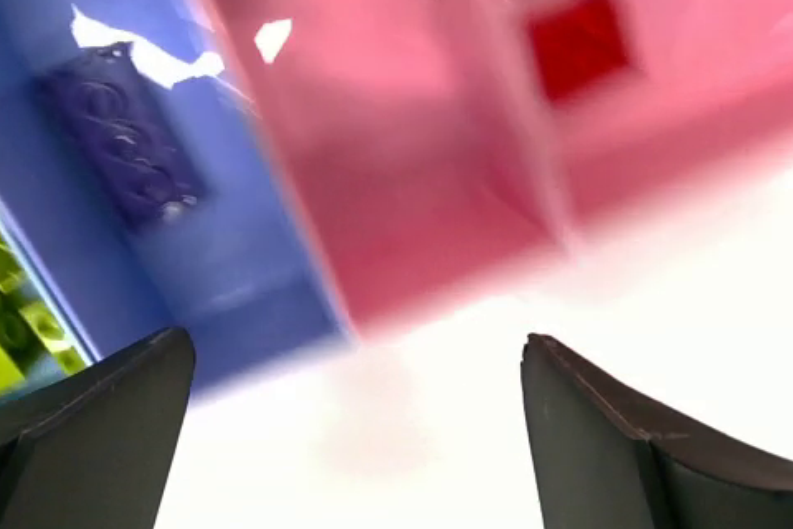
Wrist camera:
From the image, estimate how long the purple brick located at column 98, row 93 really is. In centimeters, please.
~6.5 cm

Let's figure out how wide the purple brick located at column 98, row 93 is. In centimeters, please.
~3.3 cm

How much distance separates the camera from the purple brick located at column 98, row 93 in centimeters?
~23.5 cm

